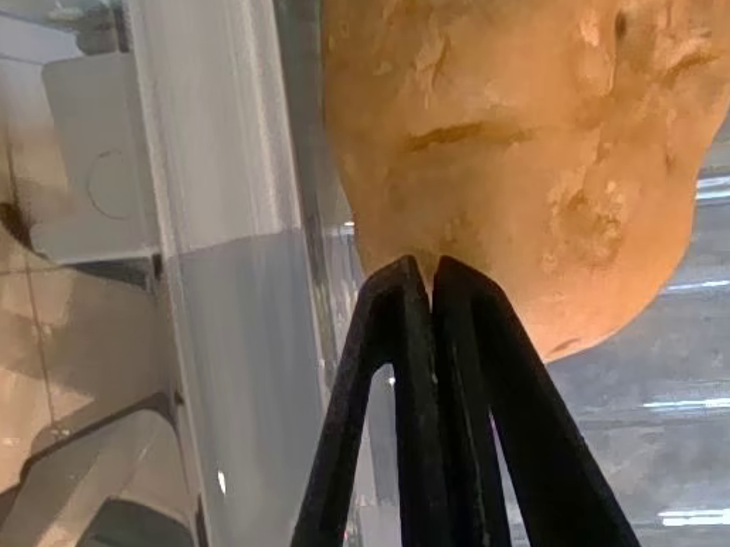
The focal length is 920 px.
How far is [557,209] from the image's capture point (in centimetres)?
12.1

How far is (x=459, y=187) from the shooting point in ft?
0.39

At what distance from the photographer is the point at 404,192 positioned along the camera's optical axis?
124mm

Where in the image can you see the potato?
(532, 58)

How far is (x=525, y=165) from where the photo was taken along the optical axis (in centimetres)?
11.8

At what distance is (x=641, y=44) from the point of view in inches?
4.89

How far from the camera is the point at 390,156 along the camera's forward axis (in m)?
0.12

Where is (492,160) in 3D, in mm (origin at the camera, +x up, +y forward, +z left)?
(14, 118, -16)

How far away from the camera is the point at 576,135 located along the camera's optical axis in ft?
0.40

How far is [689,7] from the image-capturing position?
126 mm
